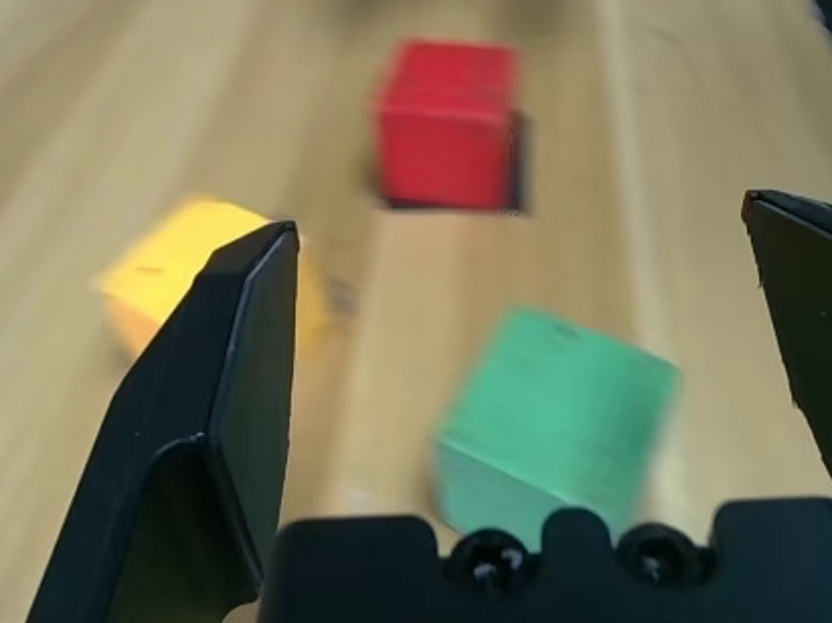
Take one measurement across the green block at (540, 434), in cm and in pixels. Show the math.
Physical span: about 4.1 cm
Edge pixels: (454, 405), (645, 471)
Apparent span = sqrt((645 - 454)^2 + (471 - 405)^2) = 202 px
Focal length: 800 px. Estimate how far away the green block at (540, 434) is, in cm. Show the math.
Depth = focal length * physical span / apparent span = 800 * 4.1 / 202 = 16.2 cm
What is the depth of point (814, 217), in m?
0.10
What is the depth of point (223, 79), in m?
0.34
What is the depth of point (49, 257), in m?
0.27
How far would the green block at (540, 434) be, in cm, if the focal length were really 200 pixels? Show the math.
Depth = focal length * physical span / apparent span = 200 * 4.1 / 202 = 4.1 cm
